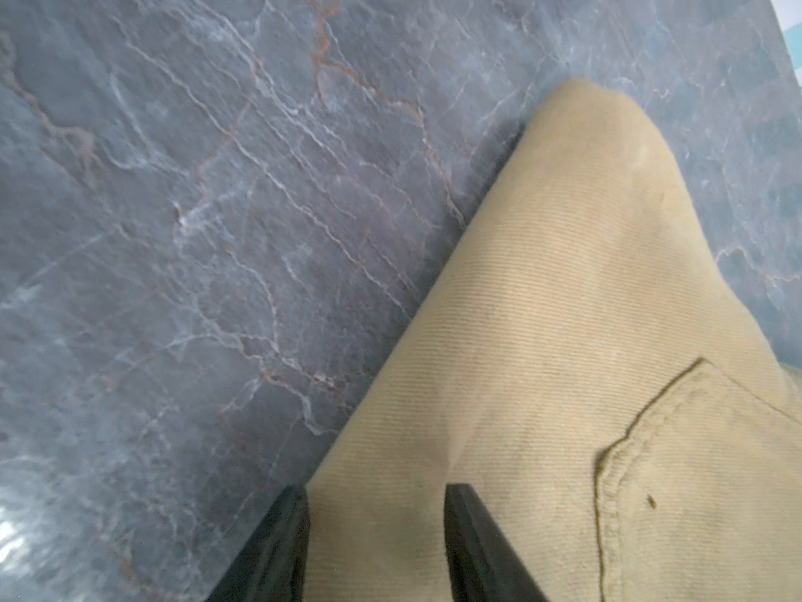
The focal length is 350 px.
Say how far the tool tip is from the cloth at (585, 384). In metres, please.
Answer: 0.083 m
